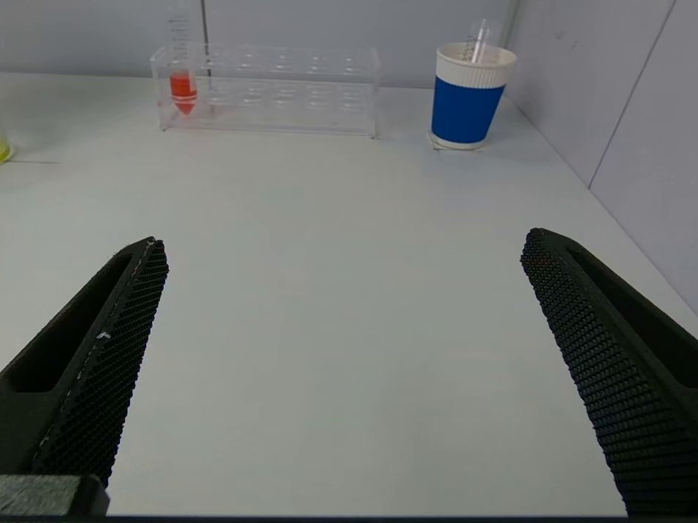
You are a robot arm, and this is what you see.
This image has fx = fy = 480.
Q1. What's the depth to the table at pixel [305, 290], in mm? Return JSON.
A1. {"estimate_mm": 319}

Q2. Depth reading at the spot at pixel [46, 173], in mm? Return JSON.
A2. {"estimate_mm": 413}

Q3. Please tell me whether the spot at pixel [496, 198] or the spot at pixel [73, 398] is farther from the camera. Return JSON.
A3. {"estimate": "spot at pixel [496, 198]"}

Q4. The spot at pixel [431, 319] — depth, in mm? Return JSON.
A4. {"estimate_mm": 308}

